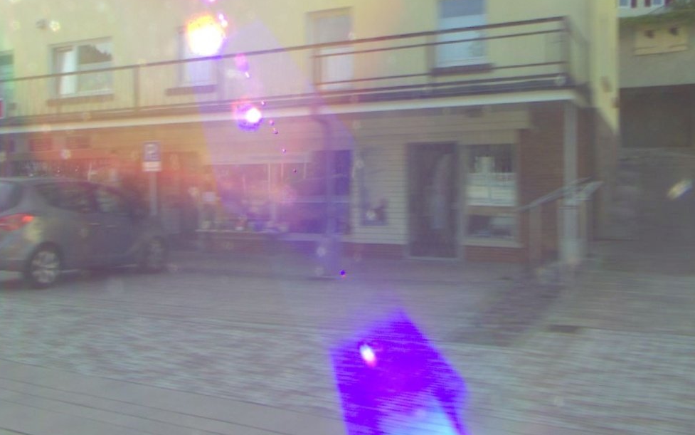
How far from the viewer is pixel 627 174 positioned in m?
20.1

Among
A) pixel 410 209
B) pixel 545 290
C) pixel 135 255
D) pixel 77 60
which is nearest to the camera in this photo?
pixel 545 290

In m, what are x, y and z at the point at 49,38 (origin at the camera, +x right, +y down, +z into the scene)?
(-7.75, -4.46, 17.45)

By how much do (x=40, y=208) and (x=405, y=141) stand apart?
705cm

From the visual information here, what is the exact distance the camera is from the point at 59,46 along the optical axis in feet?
57.5

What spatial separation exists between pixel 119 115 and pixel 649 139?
70.9 ft

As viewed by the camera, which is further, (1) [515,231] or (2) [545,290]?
(1) [515,231]

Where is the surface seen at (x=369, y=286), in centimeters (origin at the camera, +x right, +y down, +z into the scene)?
(33, 103, 1095)

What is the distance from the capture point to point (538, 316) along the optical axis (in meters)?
7.37

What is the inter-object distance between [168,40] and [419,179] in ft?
22.3

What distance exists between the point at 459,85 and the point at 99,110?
23.5ft

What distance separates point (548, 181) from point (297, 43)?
5.81 m

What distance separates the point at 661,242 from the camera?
12291 millimetres

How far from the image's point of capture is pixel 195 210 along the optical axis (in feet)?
58.1

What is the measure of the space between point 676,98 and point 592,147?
18.7 metres

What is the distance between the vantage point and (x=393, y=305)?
28.5 ft

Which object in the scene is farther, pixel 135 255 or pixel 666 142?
pixel 666 142

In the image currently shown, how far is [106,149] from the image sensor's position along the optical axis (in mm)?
16774

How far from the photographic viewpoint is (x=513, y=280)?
11.2 m

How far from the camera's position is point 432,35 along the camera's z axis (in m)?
13.6

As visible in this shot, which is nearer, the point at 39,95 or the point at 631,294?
the point at 631,294

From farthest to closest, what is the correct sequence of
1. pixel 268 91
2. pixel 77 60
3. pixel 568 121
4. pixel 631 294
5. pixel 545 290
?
1. pixel 77 60
2. pixel 268 91
3. pixel 568 121
4. pixel 545 290
5. pixel 631 294

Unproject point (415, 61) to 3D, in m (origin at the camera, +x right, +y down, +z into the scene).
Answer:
(1.30, -2.94, 13.71)
